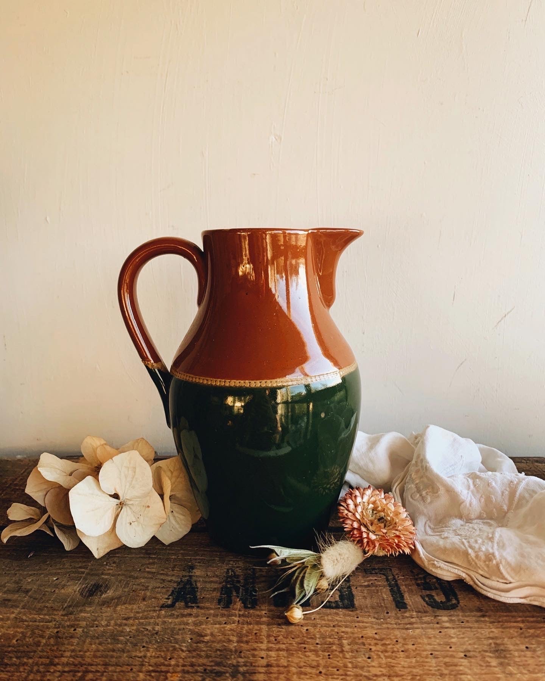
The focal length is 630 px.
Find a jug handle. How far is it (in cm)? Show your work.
Pixel: (135, 310)
Endpoints: (161, 238), (169, 427)
Apparent span = sqrt((169 - 161)**2 + (427 - 238)**2) = 189 px
Actual span ~ 11.7 cm
Depth = focal length * actual span / apparent span = 630 * 11.7 / 189 = 39.0 cm
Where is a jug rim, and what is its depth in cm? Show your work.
Pixel: (281, 229)
Endpoints: (201, 232), (362, 229)
Apparent span = sqrt((362 - 201)**2 + (232 - 229)**2) = 161 px
Actual span ~ 9.0 cm
Depth = focal length * actual span / apparent span = 630 * 9.0 / 161 = 35.2 cm
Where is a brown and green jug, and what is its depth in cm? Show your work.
Pixel: (257, 381)
Endpoints: (241, 231), (274, 542)
Apparent span = sqrt((274 - 241)**2 + (542 - 231)**2) = 313 px
Actual span ~ 18.0 cm
Depth = focal length * actual span / apparent span = 630 * 18.0 / 313 = 36.2 cm
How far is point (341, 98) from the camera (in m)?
0.448
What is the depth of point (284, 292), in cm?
36.0
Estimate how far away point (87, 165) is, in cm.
46.3
